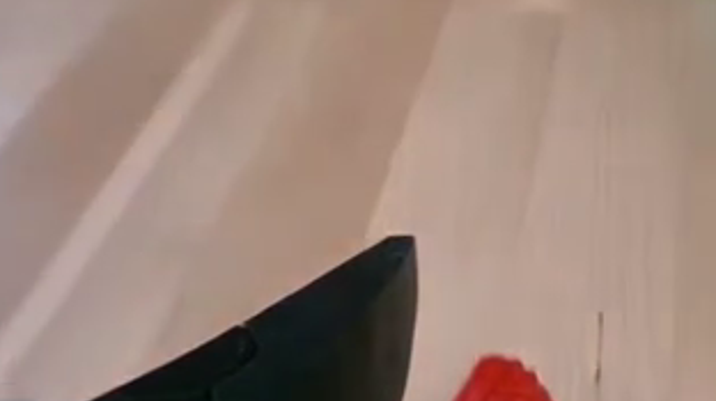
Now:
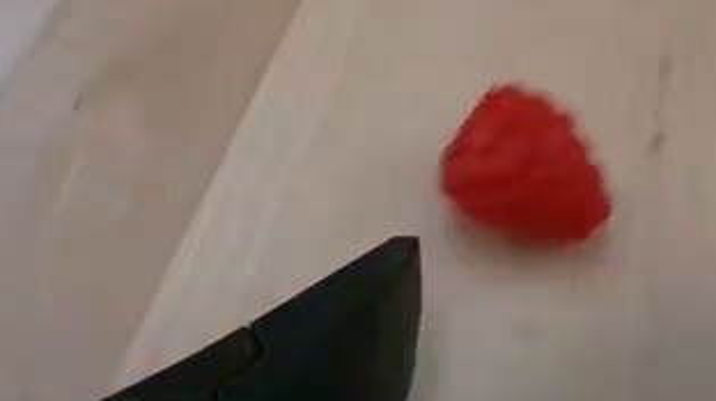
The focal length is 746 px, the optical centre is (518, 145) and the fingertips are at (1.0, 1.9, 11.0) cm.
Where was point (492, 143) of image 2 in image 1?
[481, 399]
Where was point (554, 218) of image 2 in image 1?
out of view
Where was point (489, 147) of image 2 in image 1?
out of view
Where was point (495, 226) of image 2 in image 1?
out of view
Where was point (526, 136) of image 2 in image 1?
[504, 391]
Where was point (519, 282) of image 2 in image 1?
out of view
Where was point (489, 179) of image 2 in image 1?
out of view
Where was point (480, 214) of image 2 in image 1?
out of view
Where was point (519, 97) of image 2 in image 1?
[498, 364]
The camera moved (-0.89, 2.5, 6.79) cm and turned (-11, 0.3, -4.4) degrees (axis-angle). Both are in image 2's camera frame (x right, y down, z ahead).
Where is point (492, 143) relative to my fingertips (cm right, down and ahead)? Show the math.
Match in image 1: (481, 399)
Lens distortion: small
Without the rotation = (481, 399) rotated by (11, -0.3, 4.4) degrees = (466, 244)
Shift in y = 244 - 143 = 101 px
Pixels from centre = 244 - 145 = 99 px
Depth = (focal length * move down - pixels from centre * move ahead) / shift = (746 * 2.5 - 99 * 6.79) / 101 = (1865 - 672.21) / 101 = 1192.79 / 101 = 11.8 cm
Right of the camera = (x - centre x) * depth / focal length = (492 - 518) * 11.8 / 746 = -0.4 cm
Down from the camera = (y - centre y) * depth / focal length = (143 - 145) * 11.8 / 746 = 0.0 cm
Offset = (right, down, depth) - fingertips = (-0.4, 0.0, 11.8) - (1.0, 1.9, 11.0) = (-1.4, -1.9, 0.8) cm
Would closing now pinch that exact spot? maybe
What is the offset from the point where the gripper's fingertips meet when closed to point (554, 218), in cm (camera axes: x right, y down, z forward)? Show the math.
Match in image 1: out of view, so can't triangulate
Depth ≈ 11.9 cm
Right of the camera = (x - centre x) * depth / focal length = (554 - 518) * 11.9 / 746 = 0.6 cm
Down from the camera = (y - centre y) * depth / focal length = (218 - 145) * 11.9 / 746 = 1.2 cm
Offset = (right, down, depth) - fingertips = (0.6, 1.2, 11.9) - (1.0, 1.9, 11.0) = (-0.4, -0.7, 0.9) cm
Would closing now pinch that exact spot? maybe
